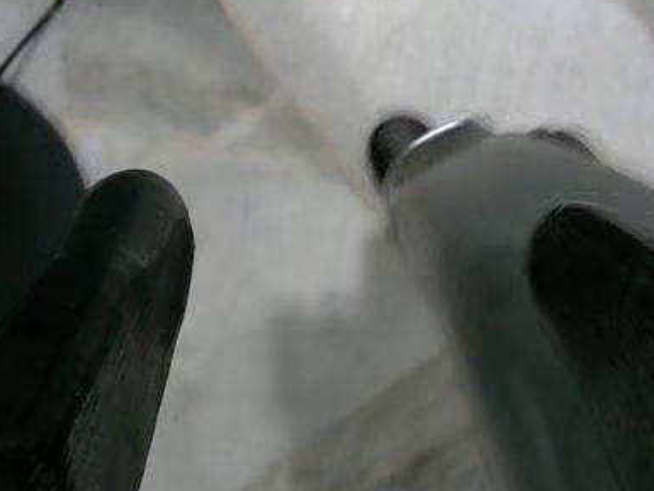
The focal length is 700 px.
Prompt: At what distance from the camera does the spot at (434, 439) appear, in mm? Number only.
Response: 659

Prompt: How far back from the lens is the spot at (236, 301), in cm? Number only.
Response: 63.1

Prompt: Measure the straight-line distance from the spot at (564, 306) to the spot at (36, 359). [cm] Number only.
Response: 6.9

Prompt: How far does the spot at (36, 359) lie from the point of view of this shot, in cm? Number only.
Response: 6.2

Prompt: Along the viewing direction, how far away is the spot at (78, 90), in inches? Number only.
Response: 23.6

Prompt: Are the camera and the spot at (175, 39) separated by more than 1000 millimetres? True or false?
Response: false

